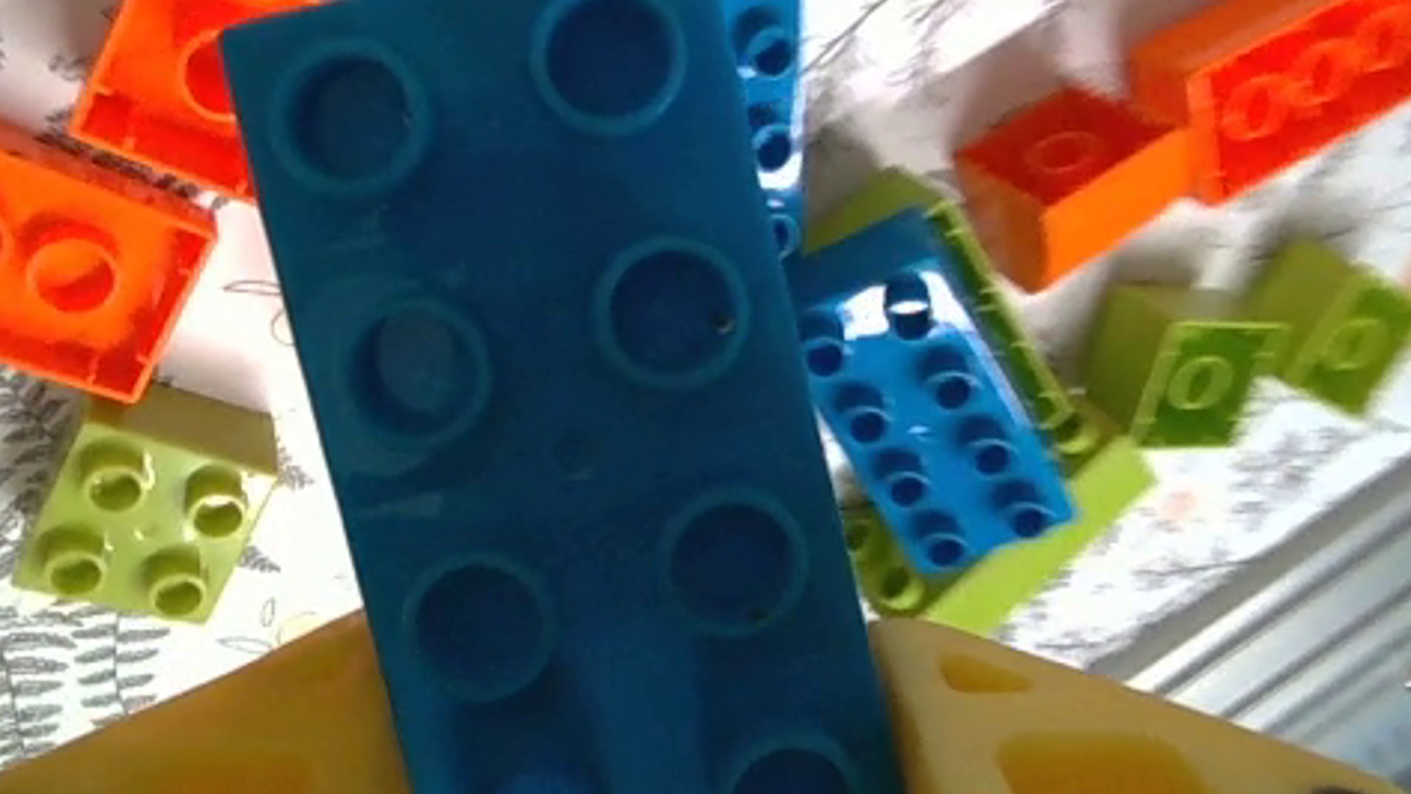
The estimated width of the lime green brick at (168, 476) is 3.0 cm.
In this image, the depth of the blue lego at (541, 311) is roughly 7.4 cm.
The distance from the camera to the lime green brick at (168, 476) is 18.3 cm.
